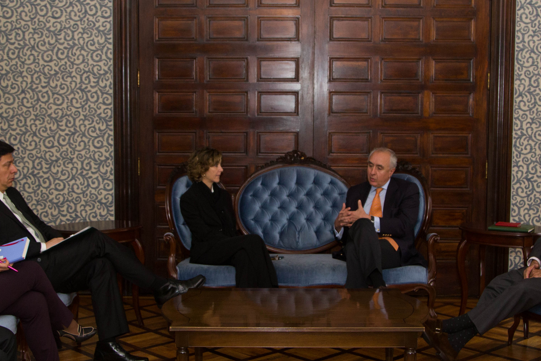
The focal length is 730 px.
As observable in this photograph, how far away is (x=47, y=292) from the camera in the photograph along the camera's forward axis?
365 centimetres

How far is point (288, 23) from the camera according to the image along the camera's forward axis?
567 centimetres

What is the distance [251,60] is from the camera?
5691mm

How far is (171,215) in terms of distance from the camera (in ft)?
16.1

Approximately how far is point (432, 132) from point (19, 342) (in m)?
3.39

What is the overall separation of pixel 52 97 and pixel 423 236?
3.03 meters

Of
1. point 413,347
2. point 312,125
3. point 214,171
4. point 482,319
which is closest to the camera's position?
point 413,347

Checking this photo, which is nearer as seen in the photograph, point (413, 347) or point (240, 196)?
point (413, 347)

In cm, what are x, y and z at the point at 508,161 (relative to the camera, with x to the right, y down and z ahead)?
(186, -15, 559)

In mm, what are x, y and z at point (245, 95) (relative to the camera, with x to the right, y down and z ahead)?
(-191, -664, 5712)

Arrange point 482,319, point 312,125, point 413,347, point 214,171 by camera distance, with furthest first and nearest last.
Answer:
point 312,125, point 214,171, point 482,319, point 413,347

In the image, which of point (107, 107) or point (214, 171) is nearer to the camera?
point (214, 171)

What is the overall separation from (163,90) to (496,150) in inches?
104

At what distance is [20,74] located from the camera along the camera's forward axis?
570cm

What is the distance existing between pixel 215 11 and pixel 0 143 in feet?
7.65

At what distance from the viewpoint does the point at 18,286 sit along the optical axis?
3.46 metres

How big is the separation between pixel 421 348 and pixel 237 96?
245 cm

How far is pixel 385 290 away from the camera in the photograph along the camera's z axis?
13.0ft

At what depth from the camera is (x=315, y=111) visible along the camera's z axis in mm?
5695

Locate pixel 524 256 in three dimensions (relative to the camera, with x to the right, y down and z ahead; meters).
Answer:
(1.63, 0.49, 4.62)

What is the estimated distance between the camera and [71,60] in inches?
224

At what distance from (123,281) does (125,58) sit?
175 centimetres

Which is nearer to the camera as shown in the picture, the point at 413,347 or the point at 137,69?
the point at 413,347
